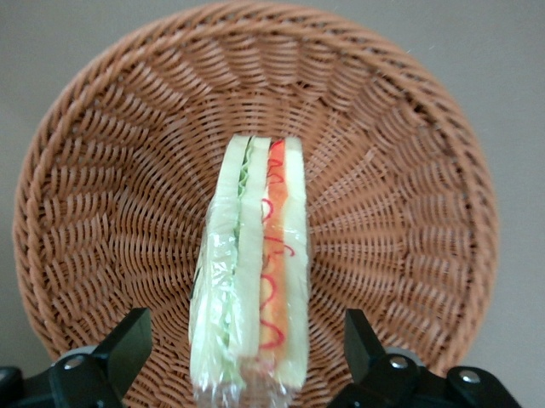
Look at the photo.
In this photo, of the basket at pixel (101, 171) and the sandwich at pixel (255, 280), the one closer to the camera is the sandwich.
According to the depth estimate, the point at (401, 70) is 183 millimeters from the camera.
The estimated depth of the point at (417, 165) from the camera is 216 millimeters.
